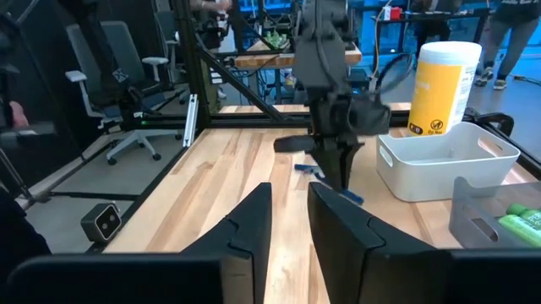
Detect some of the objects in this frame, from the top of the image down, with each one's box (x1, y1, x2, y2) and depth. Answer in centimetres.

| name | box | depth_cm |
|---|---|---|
| gray office chair | [155, 11, 186, 84] | 307.1 |
| gray office chair | [66, 21, 181, 165] | 218.5 |
| yellow wipes canister | [408, 41, 482, 136] | 53.6 |
| white plastic bin | [377, 122, 520, 202] | 42.6 |
| gray plastic bin | [449, 178, 541, 248] | 33.8 |
| black cube camera | [80, 203, 122, 243] | 41.6 |
| green bottle | [498, 214, 541, 247] | 36.5 |

